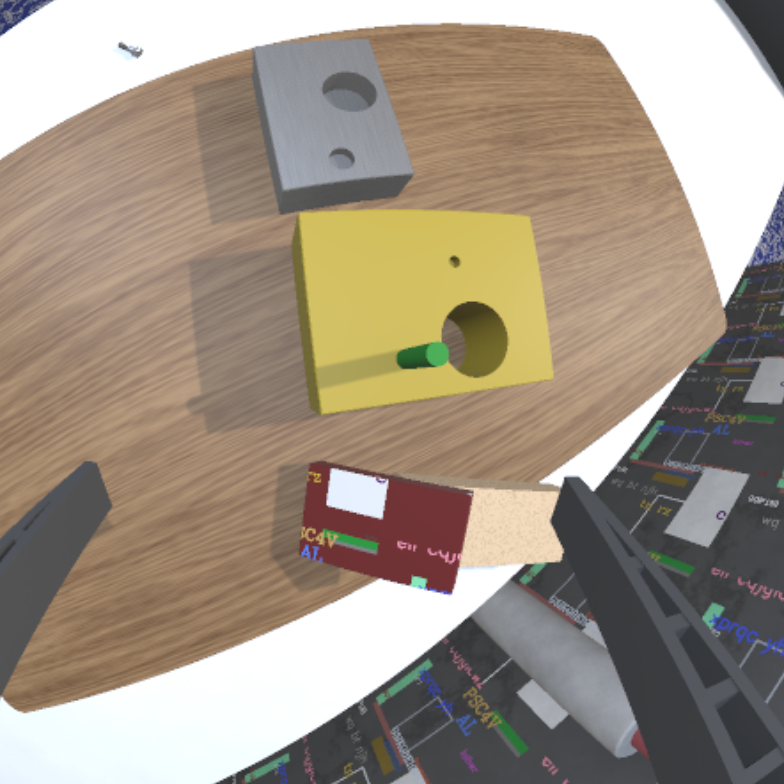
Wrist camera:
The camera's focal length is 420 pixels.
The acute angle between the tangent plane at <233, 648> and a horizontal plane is 4 degrees.
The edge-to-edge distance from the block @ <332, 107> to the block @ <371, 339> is 1.6 centimeters.
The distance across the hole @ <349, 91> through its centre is 2.7 centimeters.
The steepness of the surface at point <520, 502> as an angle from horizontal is 0 degrees.
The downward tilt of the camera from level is 73 degrees.
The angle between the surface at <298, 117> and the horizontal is 0 degrees.
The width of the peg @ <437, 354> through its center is 0.8 centimeters.
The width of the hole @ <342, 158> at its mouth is 1.2 centimeters.
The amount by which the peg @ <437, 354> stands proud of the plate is 3.1 centimeters.
